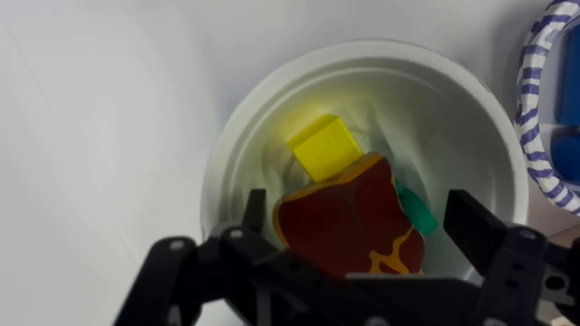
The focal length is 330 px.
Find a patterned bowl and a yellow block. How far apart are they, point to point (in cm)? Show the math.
Patterned bowl: pixel (531, 99), depth ≈ 18.0 cm
Yellow block: pixel (326, 147), depth ≈ 18.3 cm
Gap across the image ≈ 11.4 cm
Depth gap = 18.3 - 18.0 = 0.3 cm
Distance = √(gap across the image² + depth gap²) = √(11.4² + 0.3²) = 11.4 cm
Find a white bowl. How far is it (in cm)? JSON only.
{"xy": [367, 49], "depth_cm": 13.8}
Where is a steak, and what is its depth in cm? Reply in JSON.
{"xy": [349, 222], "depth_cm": 16.9}
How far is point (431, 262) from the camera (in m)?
0.207
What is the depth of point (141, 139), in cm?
20.0
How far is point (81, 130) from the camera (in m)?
0.197
